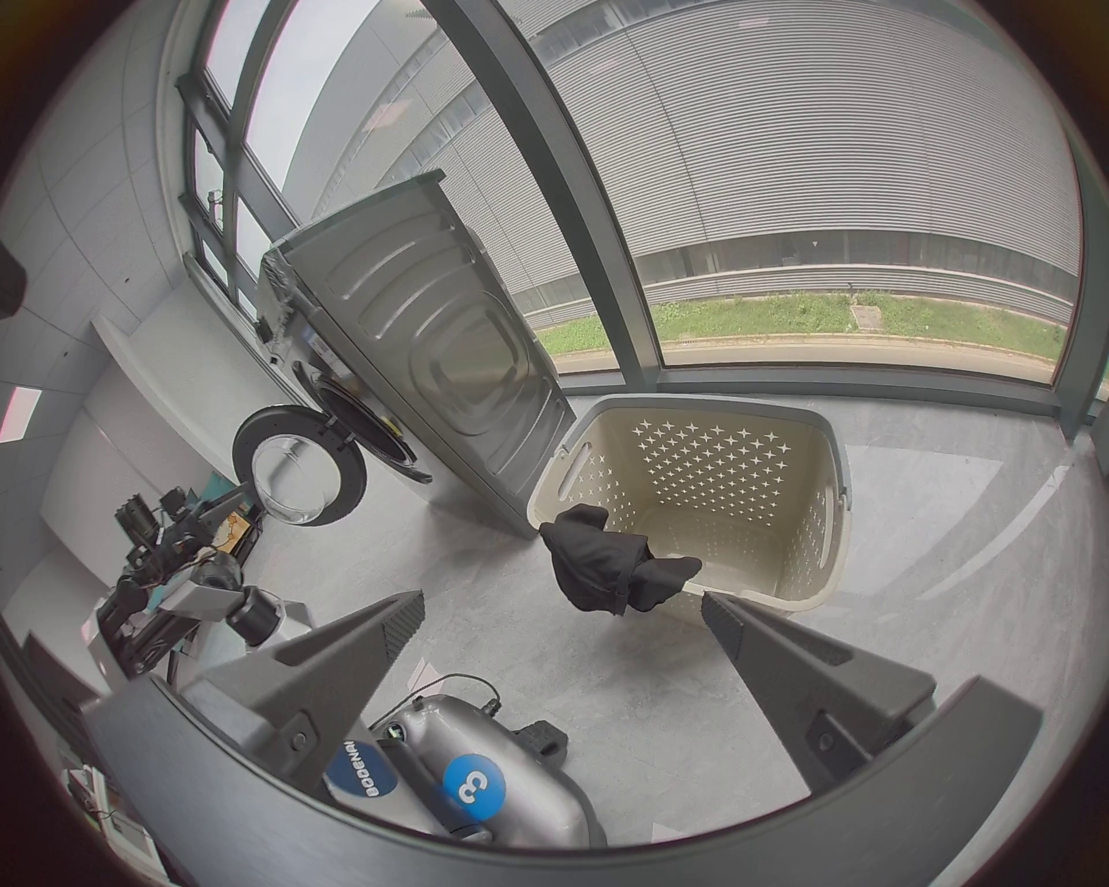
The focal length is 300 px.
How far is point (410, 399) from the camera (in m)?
0.494
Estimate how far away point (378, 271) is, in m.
0.418
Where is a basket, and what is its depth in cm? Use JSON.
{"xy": [737, 485], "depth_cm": 49.4}
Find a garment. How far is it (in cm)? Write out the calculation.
Position in the image: (602, 571)
Edge pixels: (539, 530), (666, 599)
Size in pixels = √((666 - 539)² + (599 - 530)²) = 145 px
Actual size ≈ 17.5 cm
Depth = focal length · actual size / size in pixels = 300 · 17.5 / 145 = 36.2 cm
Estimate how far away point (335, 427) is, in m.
0.782
